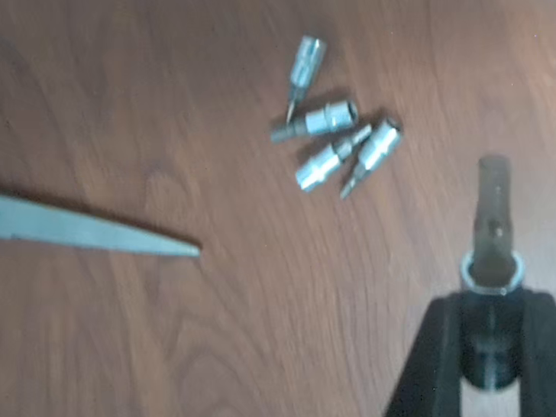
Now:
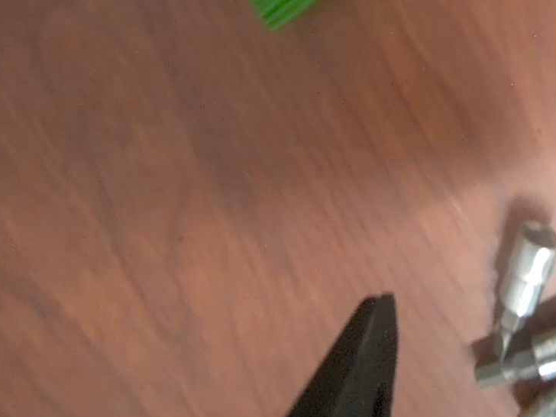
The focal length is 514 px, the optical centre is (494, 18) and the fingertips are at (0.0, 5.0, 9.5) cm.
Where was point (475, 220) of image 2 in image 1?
[282, 32]
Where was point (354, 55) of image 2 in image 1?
out of view
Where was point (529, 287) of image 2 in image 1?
[306, 65]
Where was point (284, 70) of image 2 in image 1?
out of view
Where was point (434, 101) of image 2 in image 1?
out of view
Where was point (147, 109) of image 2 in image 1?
out of view
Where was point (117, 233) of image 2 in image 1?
[71, 24]
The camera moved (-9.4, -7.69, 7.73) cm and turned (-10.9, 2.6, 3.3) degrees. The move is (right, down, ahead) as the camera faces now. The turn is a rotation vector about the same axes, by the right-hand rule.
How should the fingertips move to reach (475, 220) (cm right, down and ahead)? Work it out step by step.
In image 1: (282, 32)
Lens distortion: small
Corrected for the turn = (282, 32) rotated by (10.9, -2.6, -3.3) degrees = (250, -54)
Shift in y = -54 − 220 = -274 px
Pixels from centre = -54 − 18 = -72 px
Depth = (focal length × move down − pixels from centre × move ahead) / shift = (514 × (-7.69) − (-72) × 7.73) / (-274) = (-3952.66 − (-556.56)) / (-274) = -3396.1 / (-274) = 12.4 cm
Right of the camera ≈ -0.5 cm
Down from the camera ≈ 4.5 cm
Offset = (right, down, depth) − fingertips = (-0.5, 4.5, 12.4) − (0.0, 5.0, 9.5) = (-0.5, -0.5, 2.9) cm
If I closed now, would that point be between the fingertips? no
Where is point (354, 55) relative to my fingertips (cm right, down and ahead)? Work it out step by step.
In image 1: out of view, so can't triangulate
Depth by eye ≈ 12.2 cm
Right of the camera = (x − centre x) × depth / focal length = (354 − 494) × 12.2 / 514 = -3.3 cm
Down from the camera = (y − centre y) × depth / focal length = (55 − 18) × 12.2 / 514 = 0.9 cm
Offset = (right, down, depth) − fingertips = (-3.3, 0.9, 12.2) − (0.0, 5.0, 9.5) = (-3.3, -4.1, 2.7) cm
If I closed now, would that point be between the fingertips? no
